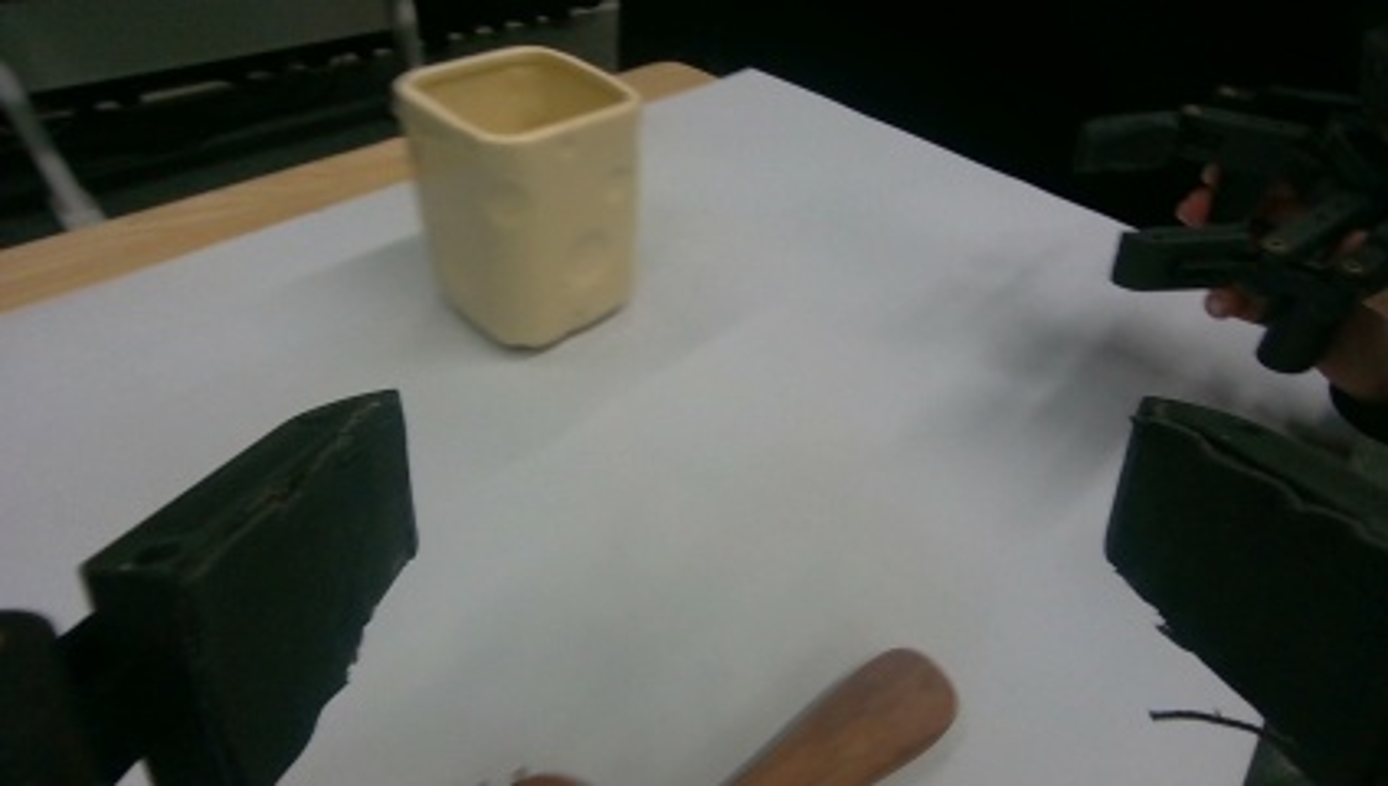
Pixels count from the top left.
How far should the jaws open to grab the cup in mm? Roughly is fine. about 98 millimetres
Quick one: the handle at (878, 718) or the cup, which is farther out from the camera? the cup
